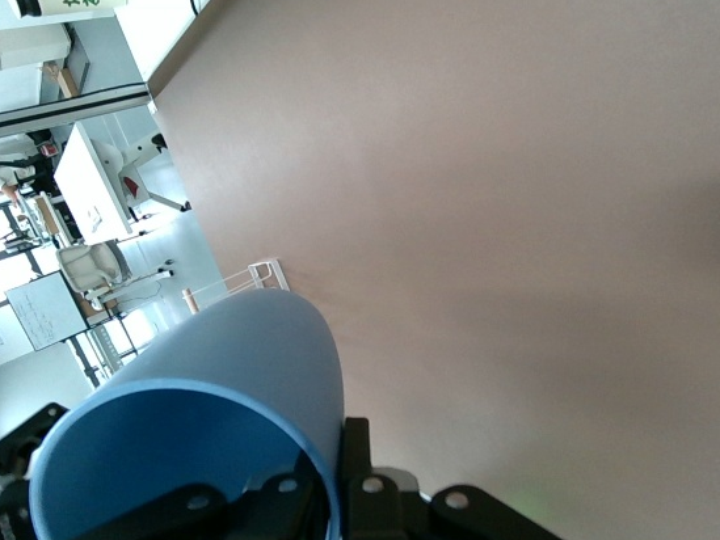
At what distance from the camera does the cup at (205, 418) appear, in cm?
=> 19.6 cm
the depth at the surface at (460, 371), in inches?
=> 27.1 in
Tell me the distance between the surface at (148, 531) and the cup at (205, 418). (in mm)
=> 96 mm
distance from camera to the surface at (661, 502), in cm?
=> 50.6 cm
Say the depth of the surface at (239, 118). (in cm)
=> 90.3 cm
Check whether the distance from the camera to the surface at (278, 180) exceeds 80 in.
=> no
